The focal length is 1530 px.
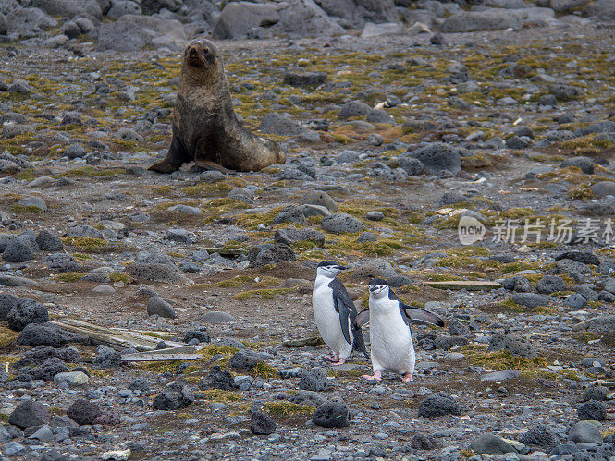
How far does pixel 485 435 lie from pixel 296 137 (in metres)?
23.2

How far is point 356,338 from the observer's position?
1203 centimetres

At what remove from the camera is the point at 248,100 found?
120ft

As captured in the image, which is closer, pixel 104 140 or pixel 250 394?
pixel 250 394

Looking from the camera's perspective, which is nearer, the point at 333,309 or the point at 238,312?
the point at 333,309

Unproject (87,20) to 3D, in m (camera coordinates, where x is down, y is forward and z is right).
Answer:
(-6.86, 50.00, -7.19)

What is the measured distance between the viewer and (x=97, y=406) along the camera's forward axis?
8.81 metres

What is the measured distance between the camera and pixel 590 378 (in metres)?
10.9

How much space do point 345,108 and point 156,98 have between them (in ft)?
15.1

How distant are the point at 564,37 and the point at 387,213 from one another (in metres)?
31.8

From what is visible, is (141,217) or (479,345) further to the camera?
(141,217)

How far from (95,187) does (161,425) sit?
1521 centimetres

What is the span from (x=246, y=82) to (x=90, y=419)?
103 ft

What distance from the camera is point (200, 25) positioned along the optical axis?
55.4 m

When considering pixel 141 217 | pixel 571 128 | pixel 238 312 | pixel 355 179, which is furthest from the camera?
pixel 571 128

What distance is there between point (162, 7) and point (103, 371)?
48384 millimetres

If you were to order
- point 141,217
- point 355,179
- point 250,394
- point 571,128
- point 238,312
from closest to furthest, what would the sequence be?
point 250,394, point 238,312, point 141,217, point 355,179, point 571,128

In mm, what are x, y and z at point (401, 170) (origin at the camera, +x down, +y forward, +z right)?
(-1055, 26907, 1656)

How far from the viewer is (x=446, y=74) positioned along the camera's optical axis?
139 feet

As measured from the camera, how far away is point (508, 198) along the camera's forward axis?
24.5 metres

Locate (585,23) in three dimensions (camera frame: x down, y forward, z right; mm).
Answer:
(-7747, 57381, 10409)

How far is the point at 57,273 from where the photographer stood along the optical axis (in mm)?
15547

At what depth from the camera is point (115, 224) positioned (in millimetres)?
19728
